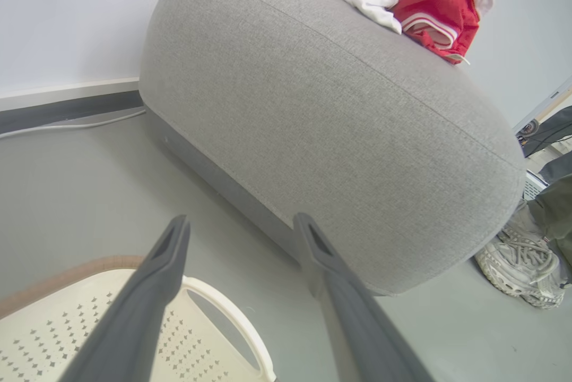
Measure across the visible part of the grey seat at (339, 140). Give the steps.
Actual size: about 54.9 cm
Endpoints: (148, 28), (496, 232)
Apparent size = sqrt((496 - 148)^2 + (232 - 28)^2) = 403 px
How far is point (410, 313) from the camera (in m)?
0.54
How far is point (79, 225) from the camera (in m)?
0.40
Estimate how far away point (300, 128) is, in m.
0.32
